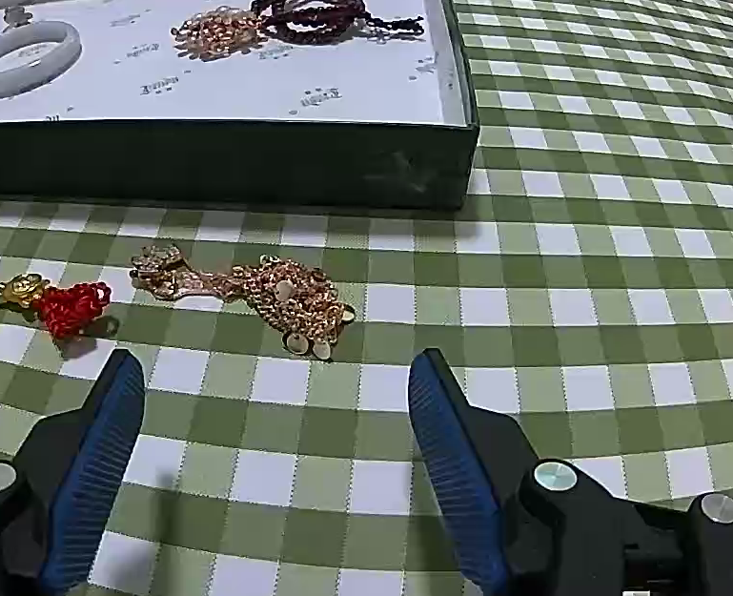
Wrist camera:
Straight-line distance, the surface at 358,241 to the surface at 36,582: 15.0 centimeters.
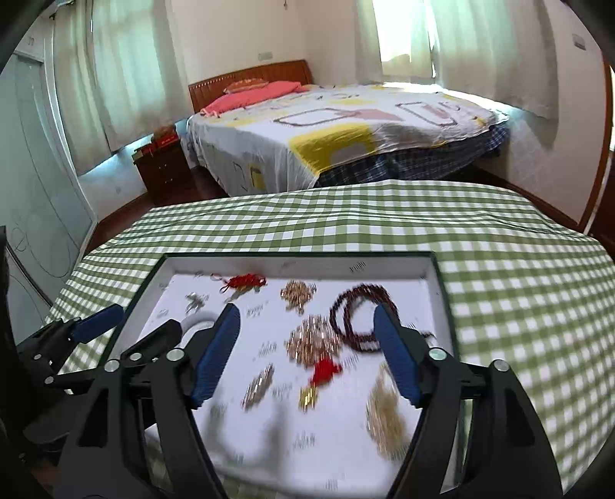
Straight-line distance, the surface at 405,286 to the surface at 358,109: 69.2 centimeters.
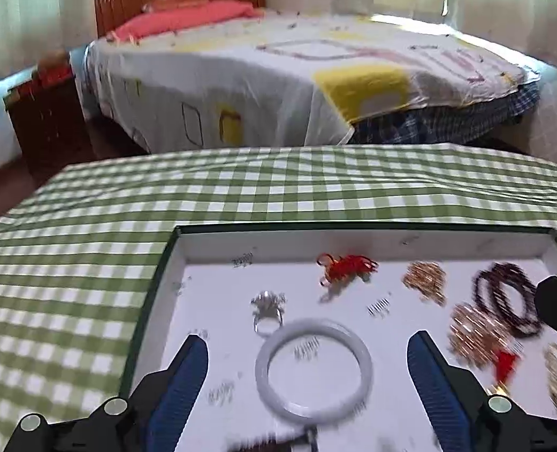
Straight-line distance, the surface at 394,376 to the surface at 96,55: 201.0 centimeters.
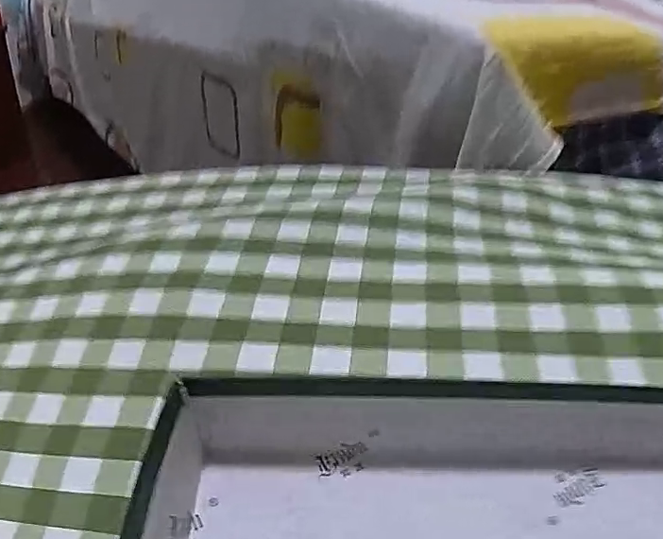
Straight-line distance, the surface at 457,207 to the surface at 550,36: 19.4 centimeters.
